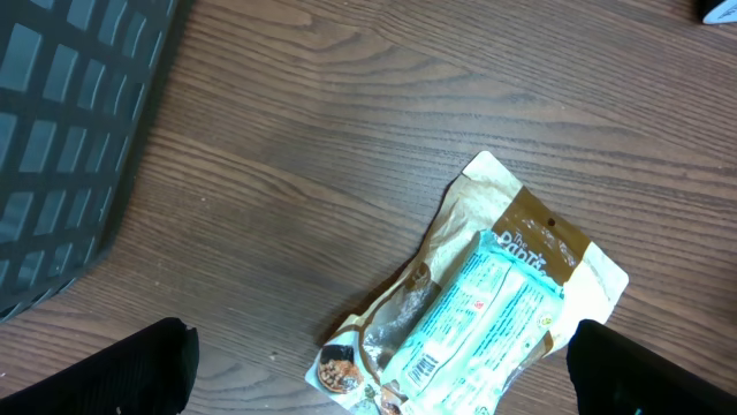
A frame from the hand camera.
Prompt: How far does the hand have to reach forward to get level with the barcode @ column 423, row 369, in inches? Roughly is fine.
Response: 4 inches along the approach axis.

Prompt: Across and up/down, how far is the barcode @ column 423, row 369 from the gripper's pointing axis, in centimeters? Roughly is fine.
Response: Go 4 centimeters right and 14 centimeters down.

